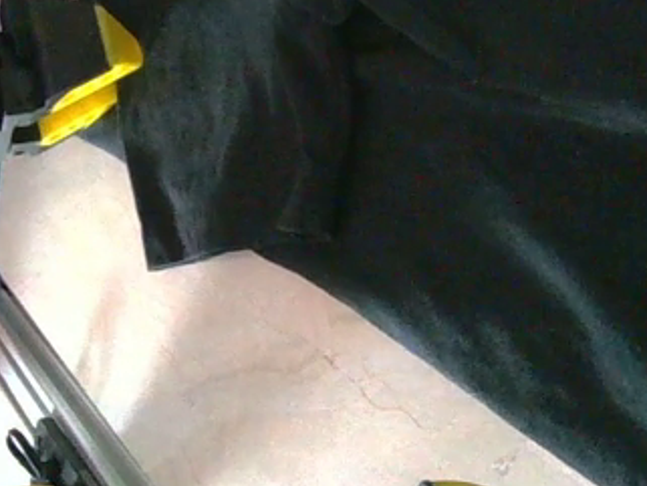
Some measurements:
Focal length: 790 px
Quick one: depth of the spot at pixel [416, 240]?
29.2 cm
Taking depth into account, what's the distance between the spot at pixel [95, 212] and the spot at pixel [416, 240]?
28.7 cm
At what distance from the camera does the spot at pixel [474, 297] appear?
27.4 cm
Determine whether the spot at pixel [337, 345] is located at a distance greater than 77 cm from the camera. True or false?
False
